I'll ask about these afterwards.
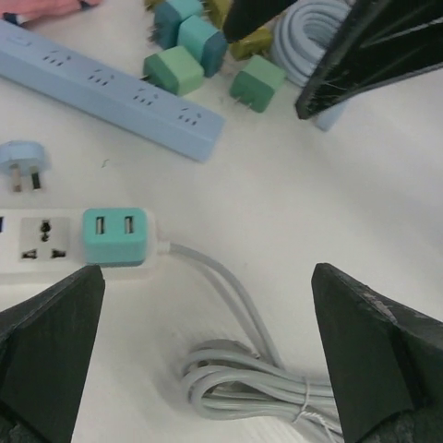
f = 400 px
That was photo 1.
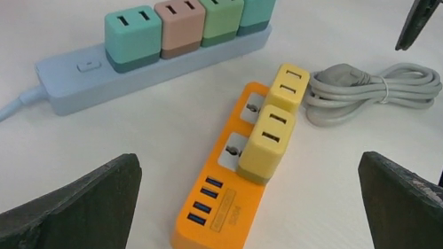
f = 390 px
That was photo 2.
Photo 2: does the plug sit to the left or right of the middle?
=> left
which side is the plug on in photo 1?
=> left
